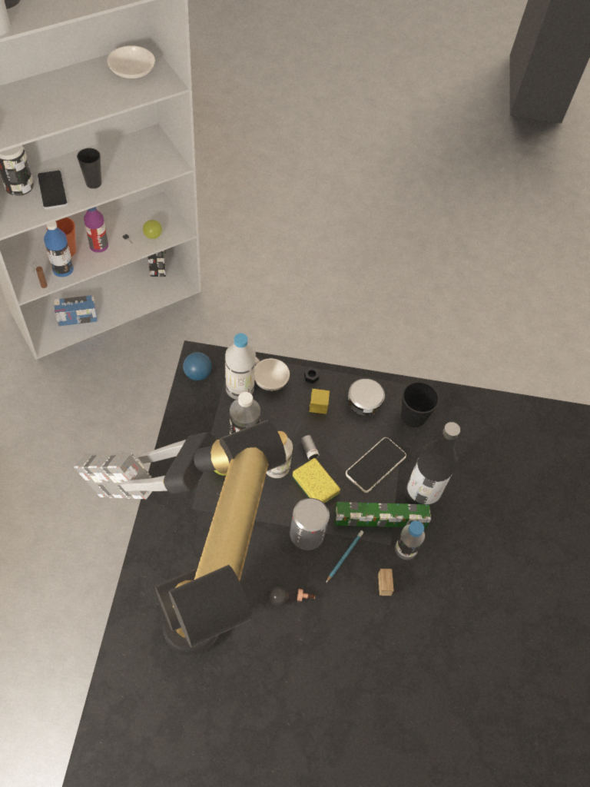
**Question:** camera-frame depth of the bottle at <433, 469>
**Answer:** 1.61 metres, roughly.

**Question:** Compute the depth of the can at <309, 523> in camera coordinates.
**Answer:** That's 1.62 metres.

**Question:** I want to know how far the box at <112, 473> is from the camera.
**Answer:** About 1.58 metres.

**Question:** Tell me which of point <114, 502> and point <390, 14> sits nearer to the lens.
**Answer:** That's point <114, 502>.

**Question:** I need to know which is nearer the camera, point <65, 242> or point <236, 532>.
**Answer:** Pretty sure it's point <236, 532>.

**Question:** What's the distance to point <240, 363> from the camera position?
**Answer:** Estimated at 1.77 metres.

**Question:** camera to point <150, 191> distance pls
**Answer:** 2.83 metres, roughly.

